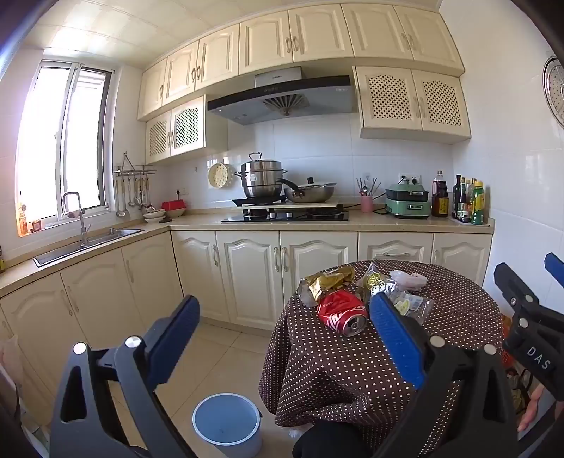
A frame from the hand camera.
Looking at this photo, what's the depth of the tiled floor near (219, 349), in centimetres? -> It's about 124.7 centimeters away.
Estimate the distance between the camera and the gold snack wrapper near (328, 280). Report lengths in centimetres. -> Looks like 44.8 centimeters.
the depth at the crushed red cola can near (341, 313), in centimetres? -> It's about 37.7 centimeters away.
Calculate the distance from the brown dotted cloth near (458, 317) to the crushed red cola can near (341, 313). Report lengths in centimetres. -> Approximately 29.0 centimeters.
What's the depth to the crumpled white bag near (409, 278), in centimetres? -> Looks like 48.7 centimeters.
Tell me how far into the scene pixel (214, 369) sits, measured from the camera. Report lengths in centimetres. -> That's 106.6 centimeters.
Compute the depth of pixel (170, 115) in camera coordinates. Report lengths in centimetres. -> Close to 147.4 centimeters.
Given pixel (454, 212) and the brown dotted cloth near (458, 317), return the one farther from the camera. -> The farther one is pixel (454, 212).
